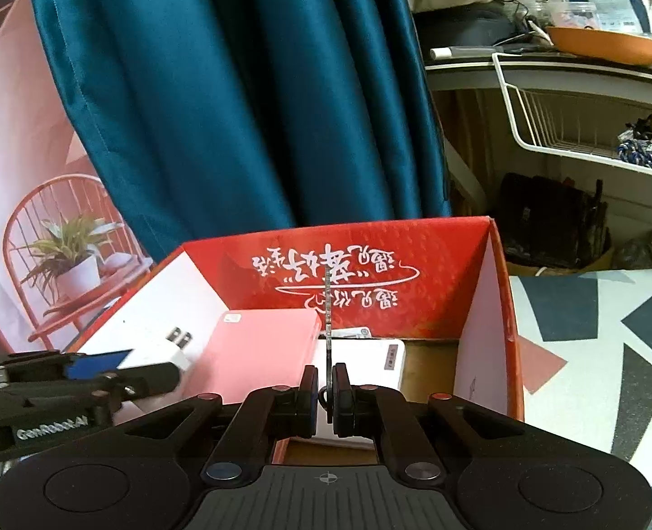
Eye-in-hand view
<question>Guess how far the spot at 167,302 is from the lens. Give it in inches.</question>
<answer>approximately 12.0 inches</answer>
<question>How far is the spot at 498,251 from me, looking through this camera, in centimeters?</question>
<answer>approximately 18.6 centimeters</answer>
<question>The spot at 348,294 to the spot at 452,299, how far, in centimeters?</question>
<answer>approximately 9.0 centimeters</answer>
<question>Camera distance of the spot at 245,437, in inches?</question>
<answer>approximately 2.5 inches</answer>
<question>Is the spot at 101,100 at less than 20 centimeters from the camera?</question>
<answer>no</answer>
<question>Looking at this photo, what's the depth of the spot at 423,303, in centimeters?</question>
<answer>approximately 27.0 centimeters</answer>
